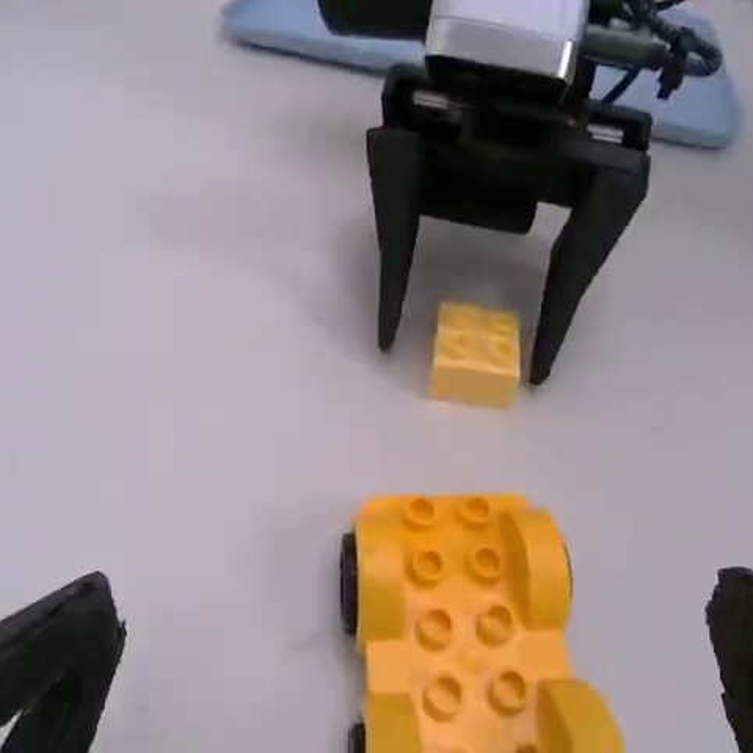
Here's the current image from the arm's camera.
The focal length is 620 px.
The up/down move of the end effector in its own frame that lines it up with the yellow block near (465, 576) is 1.9 inches down.
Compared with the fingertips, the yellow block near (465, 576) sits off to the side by 0.5 inches right.
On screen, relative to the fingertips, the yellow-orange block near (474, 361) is higher.
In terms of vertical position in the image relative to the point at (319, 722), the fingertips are further up.
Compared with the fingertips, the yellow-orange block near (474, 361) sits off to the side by 0.9 inches right.
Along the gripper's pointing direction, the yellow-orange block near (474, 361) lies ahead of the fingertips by 5.3 inches.
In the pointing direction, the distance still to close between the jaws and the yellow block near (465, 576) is 2.2 inches.
